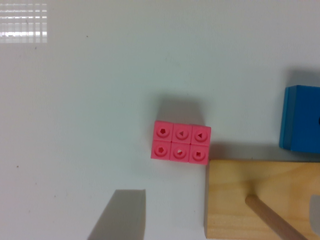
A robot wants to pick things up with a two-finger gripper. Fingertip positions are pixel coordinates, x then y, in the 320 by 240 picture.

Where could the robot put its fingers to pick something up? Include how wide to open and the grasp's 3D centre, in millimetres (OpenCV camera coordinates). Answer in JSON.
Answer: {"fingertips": [[176, 168], [182, 112]], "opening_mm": 62, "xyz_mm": [20, 23, 340]}

